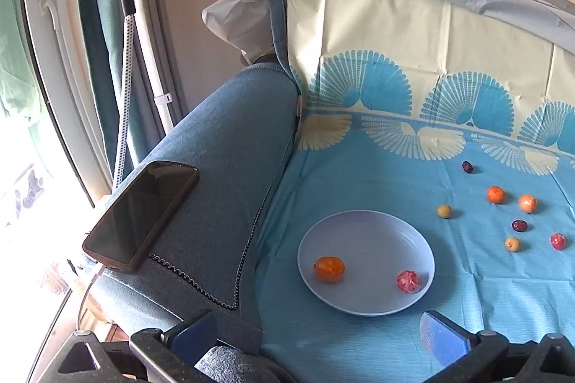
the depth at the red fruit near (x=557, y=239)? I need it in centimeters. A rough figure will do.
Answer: Looks like 46 centimeters.
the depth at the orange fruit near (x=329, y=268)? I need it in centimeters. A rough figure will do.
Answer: Looks like 42 centimeters.
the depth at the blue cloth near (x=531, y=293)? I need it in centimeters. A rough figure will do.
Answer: Looks like 41 centimeters.
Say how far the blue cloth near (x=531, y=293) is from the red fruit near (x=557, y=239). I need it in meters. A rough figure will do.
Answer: 0.15 meters
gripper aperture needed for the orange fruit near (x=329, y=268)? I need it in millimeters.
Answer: About 42 millimeters across.
